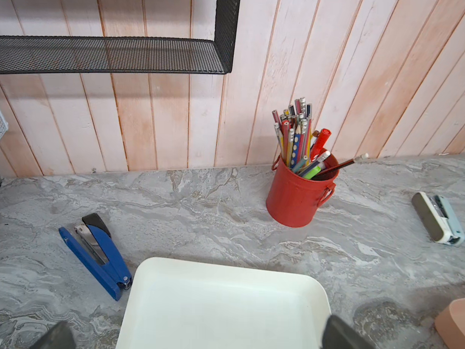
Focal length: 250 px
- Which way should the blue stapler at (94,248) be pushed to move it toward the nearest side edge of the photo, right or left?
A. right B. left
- B
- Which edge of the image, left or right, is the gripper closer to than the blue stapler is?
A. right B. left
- A
